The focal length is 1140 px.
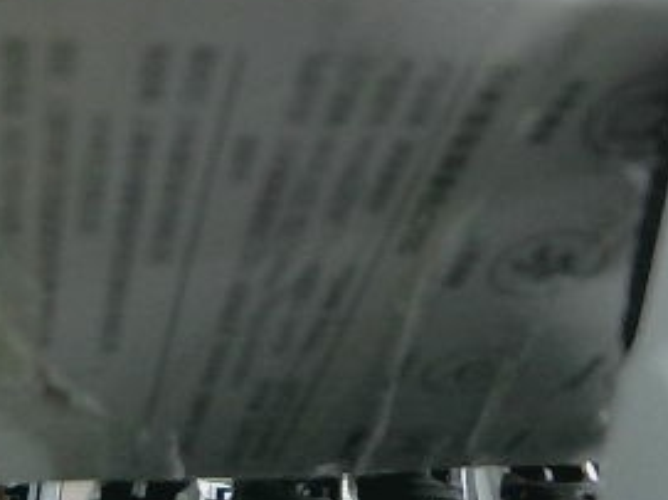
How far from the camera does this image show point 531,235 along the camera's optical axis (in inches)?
6.75

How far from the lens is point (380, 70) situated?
0.450 feet

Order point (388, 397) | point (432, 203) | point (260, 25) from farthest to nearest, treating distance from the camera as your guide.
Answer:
point (388, 397)
point (432, 203)
point (260, 25)

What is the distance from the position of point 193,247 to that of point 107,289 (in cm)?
1.6

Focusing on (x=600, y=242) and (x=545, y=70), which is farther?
(x=600, y=242)

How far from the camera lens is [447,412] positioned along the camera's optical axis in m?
0.218

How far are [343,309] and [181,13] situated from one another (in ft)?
0.224

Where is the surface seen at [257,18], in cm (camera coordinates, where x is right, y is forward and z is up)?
(-0.9, 12.8, 2.6)

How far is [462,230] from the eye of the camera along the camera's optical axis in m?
0.167

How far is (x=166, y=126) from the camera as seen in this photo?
0.140m

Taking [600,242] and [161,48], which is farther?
[600,242]

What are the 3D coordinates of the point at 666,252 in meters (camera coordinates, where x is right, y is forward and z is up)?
(0.036, 0.126, 0.000)

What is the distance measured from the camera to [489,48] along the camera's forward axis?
0.448 feet

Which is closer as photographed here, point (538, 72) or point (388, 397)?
point (538, 72)

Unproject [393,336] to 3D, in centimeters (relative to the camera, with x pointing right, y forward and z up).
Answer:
(1.0, 19.0, -1.4)

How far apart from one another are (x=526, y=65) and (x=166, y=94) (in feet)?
0.144

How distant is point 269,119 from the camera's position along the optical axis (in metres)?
0.142

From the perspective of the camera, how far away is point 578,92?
0.478 feet

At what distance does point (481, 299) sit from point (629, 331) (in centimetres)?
3.3

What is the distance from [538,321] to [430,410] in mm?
33

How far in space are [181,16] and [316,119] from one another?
0.080ft

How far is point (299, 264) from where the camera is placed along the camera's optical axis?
169mm

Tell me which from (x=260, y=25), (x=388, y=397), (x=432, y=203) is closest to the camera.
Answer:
(x=260, y=25)
